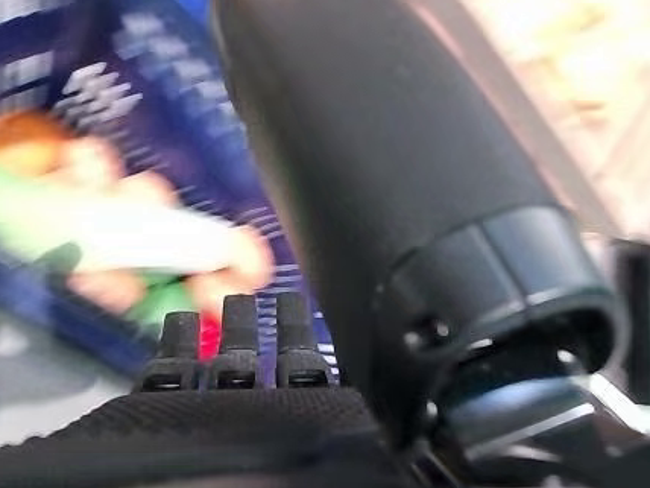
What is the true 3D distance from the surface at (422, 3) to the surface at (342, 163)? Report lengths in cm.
40.1 centimeters
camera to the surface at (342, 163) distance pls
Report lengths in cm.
6.5 centimeters
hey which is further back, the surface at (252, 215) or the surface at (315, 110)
The surface at (252, 215)
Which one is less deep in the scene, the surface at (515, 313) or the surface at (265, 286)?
The surface at (515, 313)
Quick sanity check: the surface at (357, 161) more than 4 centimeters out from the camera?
Yes
